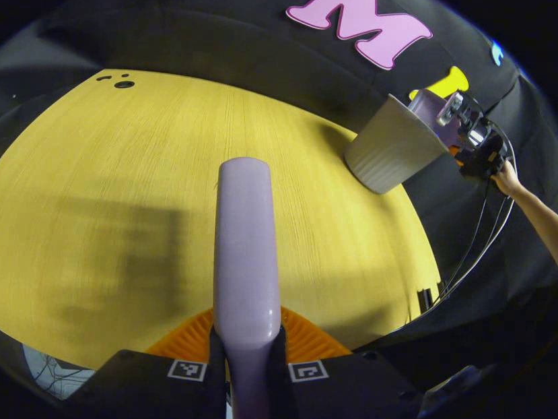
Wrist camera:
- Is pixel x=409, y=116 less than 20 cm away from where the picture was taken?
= No.
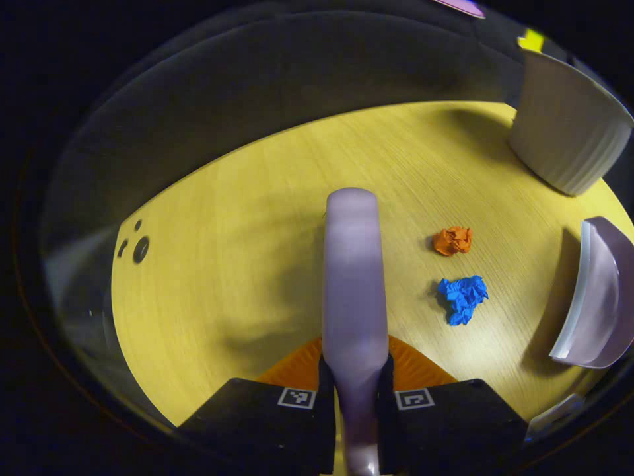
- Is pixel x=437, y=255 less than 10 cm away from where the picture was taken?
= No.
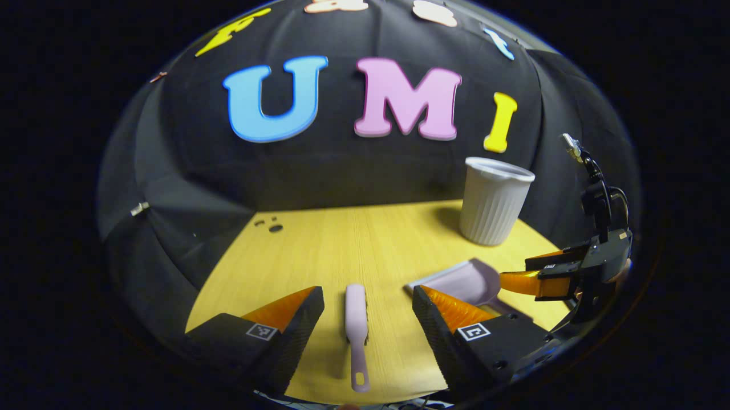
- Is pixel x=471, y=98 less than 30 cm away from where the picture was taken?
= No.
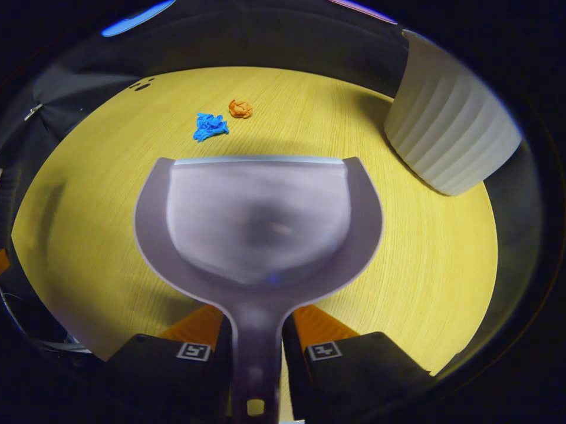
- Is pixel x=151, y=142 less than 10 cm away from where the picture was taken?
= No.
